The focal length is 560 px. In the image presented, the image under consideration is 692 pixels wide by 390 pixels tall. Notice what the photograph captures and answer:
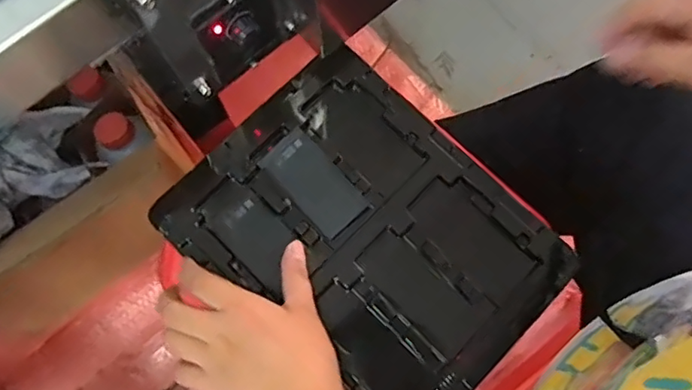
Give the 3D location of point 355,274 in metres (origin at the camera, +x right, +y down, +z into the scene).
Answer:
(0.007, 0.062, 0.442)

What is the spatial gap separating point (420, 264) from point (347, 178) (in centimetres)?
9.0

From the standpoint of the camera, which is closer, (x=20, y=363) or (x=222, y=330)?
(x=222, y=330)

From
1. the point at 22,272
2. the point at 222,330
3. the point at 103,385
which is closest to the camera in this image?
the point at 222,330

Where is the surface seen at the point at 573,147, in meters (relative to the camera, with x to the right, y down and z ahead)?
(0.273, -0.056, 0.675)

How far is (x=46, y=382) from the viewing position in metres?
0.92

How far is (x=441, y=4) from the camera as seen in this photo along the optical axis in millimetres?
1149

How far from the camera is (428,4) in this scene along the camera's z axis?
3.777 ft

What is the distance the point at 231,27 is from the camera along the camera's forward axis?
37.8cm

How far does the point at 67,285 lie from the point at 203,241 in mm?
595

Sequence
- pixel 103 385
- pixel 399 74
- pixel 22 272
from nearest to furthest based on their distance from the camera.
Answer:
pixel 22 272
pixel 103 385
pixel 399 74

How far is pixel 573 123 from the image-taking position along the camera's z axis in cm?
67.0

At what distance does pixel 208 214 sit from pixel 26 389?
685 mm

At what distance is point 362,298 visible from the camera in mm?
438

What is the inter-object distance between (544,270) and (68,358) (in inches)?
32.17

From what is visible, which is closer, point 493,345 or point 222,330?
point 222,330

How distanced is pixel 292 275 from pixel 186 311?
7.8 centimetres

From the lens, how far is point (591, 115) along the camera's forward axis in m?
0.66

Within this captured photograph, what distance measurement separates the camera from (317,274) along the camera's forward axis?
437mm

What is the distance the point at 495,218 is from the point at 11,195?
591mm

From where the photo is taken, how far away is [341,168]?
0.46m

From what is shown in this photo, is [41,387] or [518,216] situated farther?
[41,387]

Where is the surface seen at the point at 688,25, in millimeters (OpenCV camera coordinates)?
(211, -104, 347)
